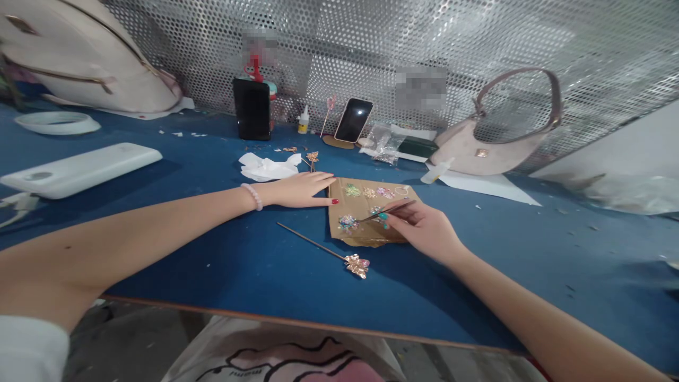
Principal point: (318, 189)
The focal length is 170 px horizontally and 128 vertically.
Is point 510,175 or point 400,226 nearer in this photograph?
point 400,226

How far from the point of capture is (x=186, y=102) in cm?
52.5

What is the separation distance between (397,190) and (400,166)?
0.16 meters

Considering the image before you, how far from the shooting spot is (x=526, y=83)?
405 mm

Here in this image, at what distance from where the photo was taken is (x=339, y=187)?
33.3cm

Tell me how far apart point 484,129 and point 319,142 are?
507mm

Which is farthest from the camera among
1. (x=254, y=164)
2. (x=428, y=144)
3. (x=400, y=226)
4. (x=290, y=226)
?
(x=428, y=144)

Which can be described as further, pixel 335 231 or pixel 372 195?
pixel 372 195

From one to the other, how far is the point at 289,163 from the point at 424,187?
33.8cm

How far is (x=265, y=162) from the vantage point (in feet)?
1.02

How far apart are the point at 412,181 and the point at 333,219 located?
0.28 m

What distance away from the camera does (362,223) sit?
0.878 feet

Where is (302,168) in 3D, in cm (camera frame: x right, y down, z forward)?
(-3.7, -6.2, 37.8)

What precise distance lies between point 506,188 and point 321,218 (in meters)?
0.61

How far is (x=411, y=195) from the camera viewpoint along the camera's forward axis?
0.36m

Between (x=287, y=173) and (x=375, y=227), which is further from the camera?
(x=287, y=173)

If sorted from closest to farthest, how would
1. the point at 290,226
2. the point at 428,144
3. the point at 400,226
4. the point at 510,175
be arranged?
the point at 400,226 → the point at 290,226 → the point at 428,144 → the point at 510,175

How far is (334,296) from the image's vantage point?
0.18 metres

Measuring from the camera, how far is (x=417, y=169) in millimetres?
489

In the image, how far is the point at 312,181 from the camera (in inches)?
11.94

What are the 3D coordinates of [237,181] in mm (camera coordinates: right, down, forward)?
(-150, -18, 306)

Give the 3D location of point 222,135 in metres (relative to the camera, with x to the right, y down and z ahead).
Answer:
(-0.248, -0.186, 0.431)

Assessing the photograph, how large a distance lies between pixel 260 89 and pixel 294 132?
0.568 ft
